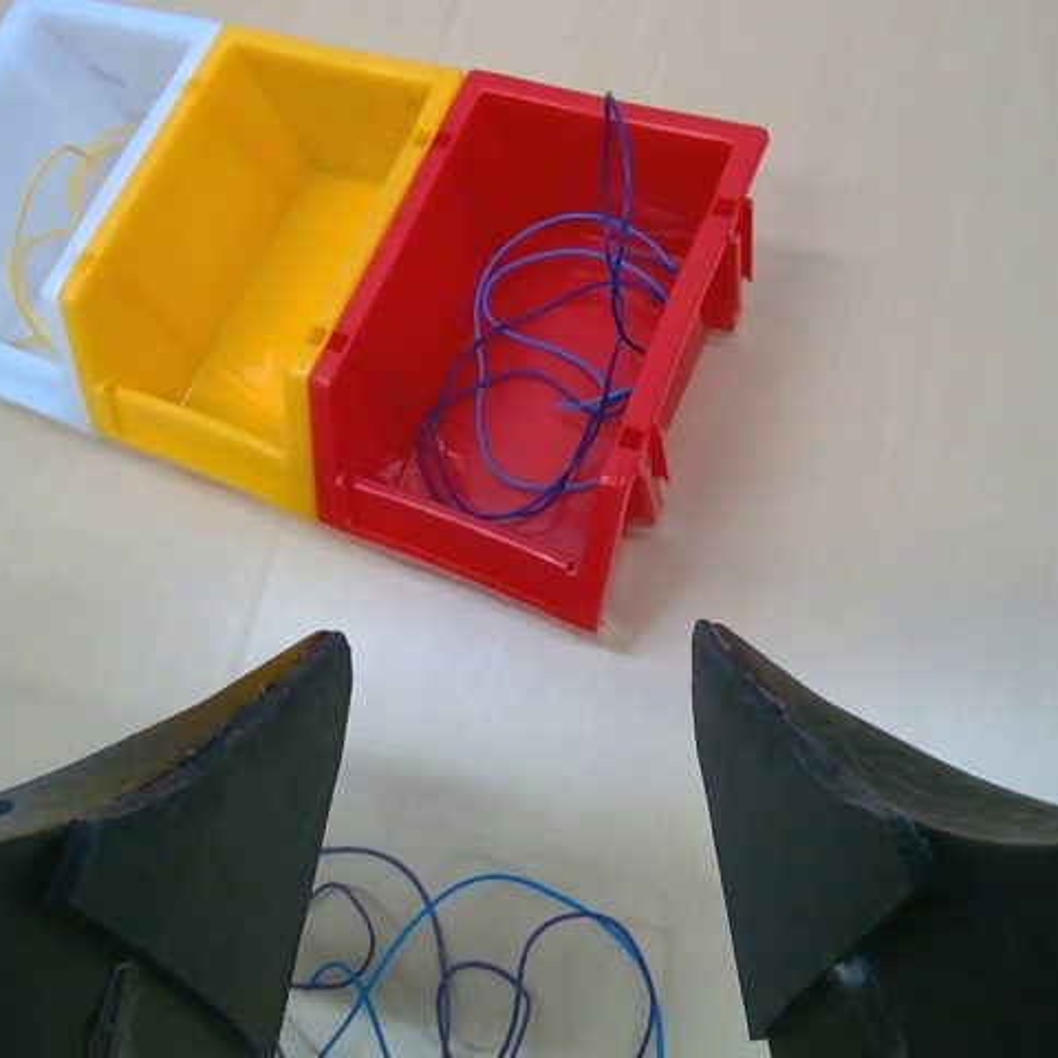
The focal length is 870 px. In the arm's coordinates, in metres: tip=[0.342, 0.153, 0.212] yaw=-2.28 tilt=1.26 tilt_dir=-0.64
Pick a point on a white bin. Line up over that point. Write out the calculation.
White bin: pixel (71, 71)
Going straight down, the gripper lands at: (648, 770)
Error right in the picture ≈ -0.262 m
Error up in the picture ≈ 0.342 m
Picture right, in the arm's axes = (cos(yaw), sin(yaw)) = (cos(-2.28), sin(-2.28)) = (-0.651, -0.759)
Picture up, in the arm's axes = (-sin(yaw), cos(yaw)) = (0.759, -0.651)
Move = error right × picture right + error up × picture up = -0.262 × (-0.651, -0.759) + 0.342 × (0.759, -0.651) = (0.430, -0.024) m
Goal = tip + move = (0.342, 0.153) + (0.430, -0.024) = (0.772, 0.129) m
Length of the move = √(0.430² + (-0.024)²) = 0.431 m
Lined up to begin with (within 0.02 m)? 0.431 ≥ 0.02, so no
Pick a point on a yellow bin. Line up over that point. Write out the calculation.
Yellow bin: pixel (208, 287)
Going straight down, the gripper lands at: (648, 770)
Error right in the picture ≈ -0.192 m
Error up in the picture ≈ 0.225 m
Picture right, in the arm's axes = (cos(yaw), sin(yaw)) = (cos(-2.28), sin(-2.28)) = (-0.651, -0.759)
Picture up, in the arm's axes = (-sin(yaw), cos(yaw)) = (0.759, -0.651)
Move = error right × picture right + error up × picture up = -0.192 × (-0.651, -0.759) + 0.225 × (0.759, -0.651) = (0.296, -0.001) m
Goal = tip + move = (0.342, 0.153) + (0.296, -0.001) = (0.638, 0.152) m
Length of the move = √(0.296² + (-0.001)²) = 0.296 m
Lined up to begin with (within 0.02 m)? 0.296 ≥ 0.02, so no
